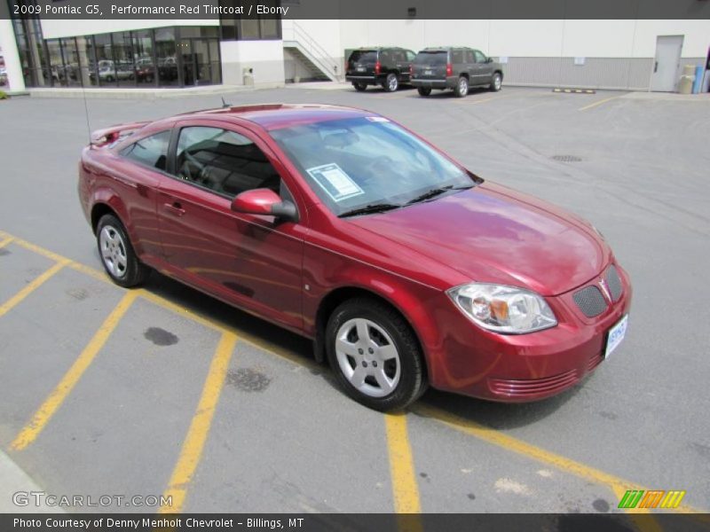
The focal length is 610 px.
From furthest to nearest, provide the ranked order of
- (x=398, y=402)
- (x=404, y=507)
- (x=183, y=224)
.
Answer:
(x=183, y=224) → (x=398, y=402) → (x=404, y=507)

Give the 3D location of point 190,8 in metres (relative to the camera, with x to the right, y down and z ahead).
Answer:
(-7.41, -11.61, 27.27)

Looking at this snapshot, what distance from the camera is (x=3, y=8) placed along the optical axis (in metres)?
34.5

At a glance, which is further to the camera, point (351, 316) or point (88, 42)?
point (88, 42)

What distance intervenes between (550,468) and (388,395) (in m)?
0.92

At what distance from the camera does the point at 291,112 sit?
451cm

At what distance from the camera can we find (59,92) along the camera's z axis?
32125 mm

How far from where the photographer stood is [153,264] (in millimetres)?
4941

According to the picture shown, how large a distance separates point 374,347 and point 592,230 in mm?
1688

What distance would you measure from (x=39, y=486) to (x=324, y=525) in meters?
1.42

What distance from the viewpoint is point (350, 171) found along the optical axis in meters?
3.95

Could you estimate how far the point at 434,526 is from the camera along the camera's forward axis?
2695mm

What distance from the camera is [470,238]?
3396 millimetres

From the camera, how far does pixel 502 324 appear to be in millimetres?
3010

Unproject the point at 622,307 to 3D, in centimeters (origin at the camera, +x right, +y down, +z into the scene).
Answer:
(152, 23, 343)

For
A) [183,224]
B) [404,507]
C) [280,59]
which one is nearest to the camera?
[404,507]

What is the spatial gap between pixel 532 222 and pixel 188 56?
2771 centimetres

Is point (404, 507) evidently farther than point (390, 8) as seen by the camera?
No

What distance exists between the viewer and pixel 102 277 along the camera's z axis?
5.82 metres

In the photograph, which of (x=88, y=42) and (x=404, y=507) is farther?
(x=88, y=42)

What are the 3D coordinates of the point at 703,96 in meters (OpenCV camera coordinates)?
(12.51, -6.10, 21.75)

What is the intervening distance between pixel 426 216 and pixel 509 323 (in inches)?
35.7

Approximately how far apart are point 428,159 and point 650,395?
7.21ft
